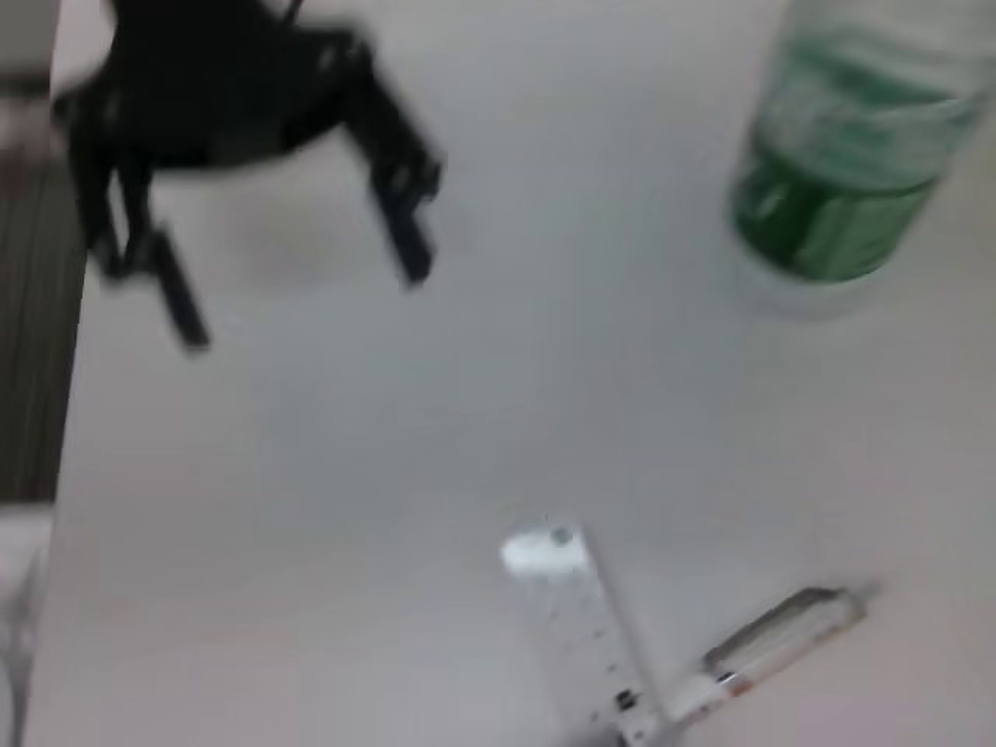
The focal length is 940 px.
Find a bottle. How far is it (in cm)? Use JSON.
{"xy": [876, 92], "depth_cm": 24.7}
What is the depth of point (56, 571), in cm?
30.0
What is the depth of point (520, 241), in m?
0.35
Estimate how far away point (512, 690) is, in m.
0.28
